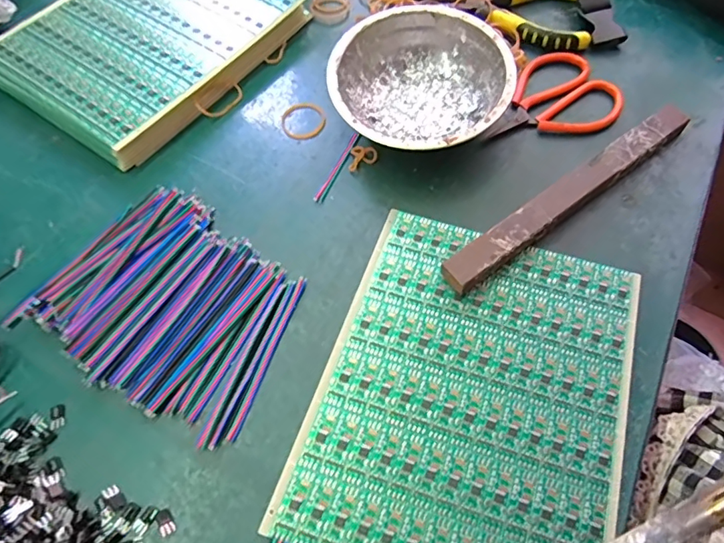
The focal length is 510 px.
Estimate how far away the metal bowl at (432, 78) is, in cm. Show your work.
Opposite edges: (326, 78), (517, 78)
Real size ≈ 14.0 cm
Apparent size = 517 - 326 = 191 px
Depth = focal length × real size / apparent size = 510 × 14.0 / 191 = 37.4 cm
